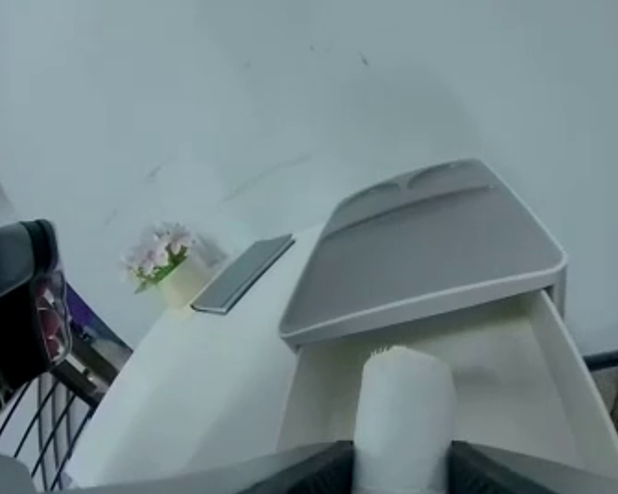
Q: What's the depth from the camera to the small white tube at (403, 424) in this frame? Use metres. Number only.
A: 0.081
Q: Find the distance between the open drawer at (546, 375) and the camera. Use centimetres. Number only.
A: 11.9
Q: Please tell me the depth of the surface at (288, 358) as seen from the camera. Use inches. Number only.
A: 12.1
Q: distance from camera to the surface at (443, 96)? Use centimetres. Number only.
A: 43.2
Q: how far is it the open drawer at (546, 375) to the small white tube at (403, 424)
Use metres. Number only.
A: 0.123
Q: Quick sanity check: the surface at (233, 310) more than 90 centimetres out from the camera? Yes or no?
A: no
